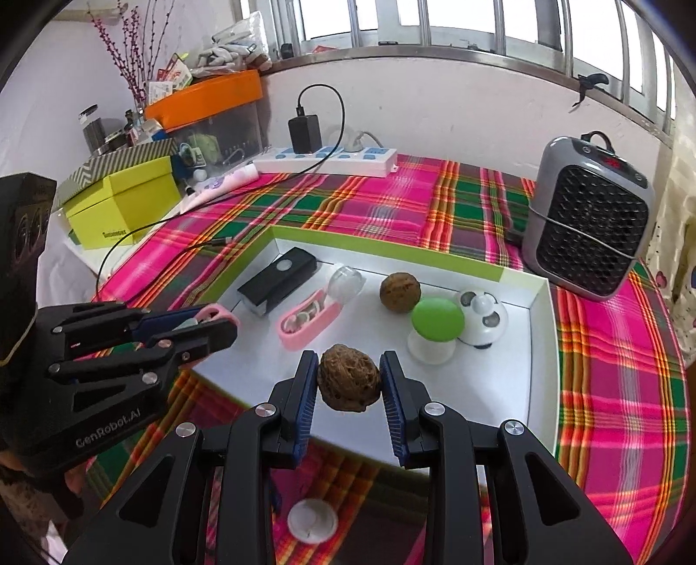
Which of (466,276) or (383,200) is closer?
(466,276)

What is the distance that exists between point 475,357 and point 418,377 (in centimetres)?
4.3

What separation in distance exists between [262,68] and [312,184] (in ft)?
1.221

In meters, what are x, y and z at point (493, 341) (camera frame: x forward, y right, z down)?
(0.160, 0.100, 0.034)

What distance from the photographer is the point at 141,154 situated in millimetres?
316

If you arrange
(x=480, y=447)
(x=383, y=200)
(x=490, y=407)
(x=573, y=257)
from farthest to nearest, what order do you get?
(x=383, y=200)
(x=573, y=257)
(x=490, y=407)
(x=480, y=447)

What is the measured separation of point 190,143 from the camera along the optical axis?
1.441 feet

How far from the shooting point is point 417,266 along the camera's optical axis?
201 mm

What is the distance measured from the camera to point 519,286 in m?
0.172

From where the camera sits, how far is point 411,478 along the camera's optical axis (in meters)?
0.115

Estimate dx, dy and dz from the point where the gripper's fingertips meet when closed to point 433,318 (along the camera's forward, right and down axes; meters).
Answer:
(0.024, 0.051, -0.020)

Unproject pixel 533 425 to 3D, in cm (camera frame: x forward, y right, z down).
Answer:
(11.5, 11.1, 7.9)

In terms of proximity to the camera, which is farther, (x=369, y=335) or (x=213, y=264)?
(x=213, y=264)

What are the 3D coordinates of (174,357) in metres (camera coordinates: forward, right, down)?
(0.105, -0.081, 0.031)

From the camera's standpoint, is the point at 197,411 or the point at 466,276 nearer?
the point at 197,411

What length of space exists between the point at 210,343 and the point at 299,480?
92 millimetres

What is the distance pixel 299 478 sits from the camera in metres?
0.123

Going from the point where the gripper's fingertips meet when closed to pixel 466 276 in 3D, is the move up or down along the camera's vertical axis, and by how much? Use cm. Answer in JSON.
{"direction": "up", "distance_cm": 4.8}

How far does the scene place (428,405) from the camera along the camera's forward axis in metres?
0.079

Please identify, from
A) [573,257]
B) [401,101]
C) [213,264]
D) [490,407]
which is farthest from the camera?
[401,101]

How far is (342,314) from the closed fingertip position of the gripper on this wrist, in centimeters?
7.4

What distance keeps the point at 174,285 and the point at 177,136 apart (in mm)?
420

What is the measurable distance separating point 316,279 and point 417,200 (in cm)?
17.7

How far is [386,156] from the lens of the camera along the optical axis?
36.8cm

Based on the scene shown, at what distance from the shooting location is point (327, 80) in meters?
0.430

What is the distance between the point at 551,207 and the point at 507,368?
130 mm

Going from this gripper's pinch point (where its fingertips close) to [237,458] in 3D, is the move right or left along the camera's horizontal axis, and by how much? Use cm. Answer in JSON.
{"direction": "left", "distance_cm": 3.0}
